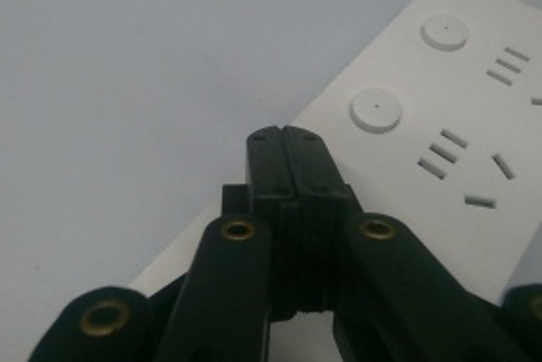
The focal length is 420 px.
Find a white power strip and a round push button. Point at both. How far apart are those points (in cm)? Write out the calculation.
White power strip: pixel (529, 186), depth ≈ 11.1 cm
Round push button: pixel (376, 110), depth ≈ 12.3 cm
Offset across the image ≈ 4.3 cm
Depth offset = 12.3 - 11.1 = 1.2 cm
Total distance = √(offset across the image² + depth offset²) = √(4.3² + 1.2²) = 4.5 cm
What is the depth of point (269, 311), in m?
0.06
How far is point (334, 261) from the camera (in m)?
0.08
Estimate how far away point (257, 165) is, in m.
0.09
